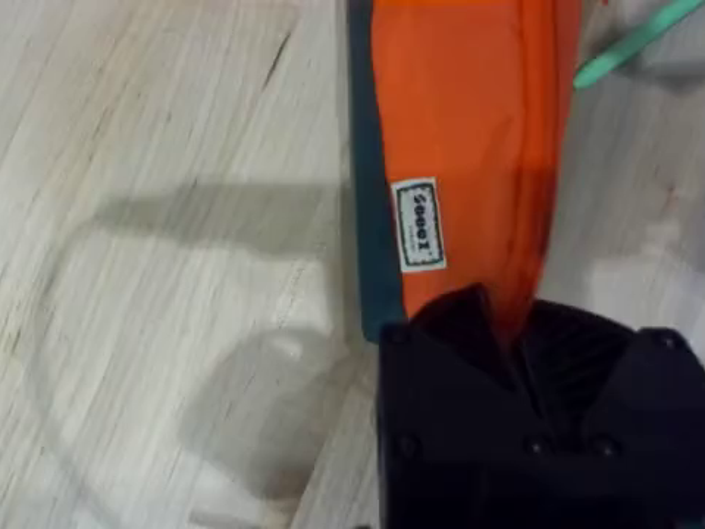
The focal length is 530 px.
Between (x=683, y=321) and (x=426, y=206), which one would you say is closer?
(x=426, y=206)

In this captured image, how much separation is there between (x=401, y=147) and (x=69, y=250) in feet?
0.52

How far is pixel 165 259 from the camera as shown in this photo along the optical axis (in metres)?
0.25

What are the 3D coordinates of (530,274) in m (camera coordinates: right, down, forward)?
(0.059, 0.003, 0.175)

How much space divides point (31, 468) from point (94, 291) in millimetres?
82

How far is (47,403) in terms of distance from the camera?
24.3 centimetres

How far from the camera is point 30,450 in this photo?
0.24m

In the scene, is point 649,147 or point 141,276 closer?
point 141,276

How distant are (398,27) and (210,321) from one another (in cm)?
15.2

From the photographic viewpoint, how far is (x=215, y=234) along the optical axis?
255mm

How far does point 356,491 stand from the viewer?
0.25 m

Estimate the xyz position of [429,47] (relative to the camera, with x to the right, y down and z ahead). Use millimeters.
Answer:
(30, -83, 205)

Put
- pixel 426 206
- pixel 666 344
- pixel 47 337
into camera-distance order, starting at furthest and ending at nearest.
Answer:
pixel 47 337
pixel 426 206
pixel 666 344

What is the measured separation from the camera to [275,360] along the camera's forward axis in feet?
0.83

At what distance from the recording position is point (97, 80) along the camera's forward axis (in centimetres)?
25.4

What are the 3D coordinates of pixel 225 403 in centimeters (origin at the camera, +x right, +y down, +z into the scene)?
(-5.9, 6.5, 25.1)

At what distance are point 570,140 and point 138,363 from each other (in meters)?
0.24

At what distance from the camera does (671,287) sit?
27.5 cm

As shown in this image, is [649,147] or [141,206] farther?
[649,147]

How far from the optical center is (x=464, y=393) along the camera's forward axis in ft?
0.41

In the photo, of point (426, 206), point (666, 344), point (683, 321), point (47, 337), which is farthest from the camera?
point (683, 321)

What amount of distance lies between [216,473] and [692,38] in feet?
1.08
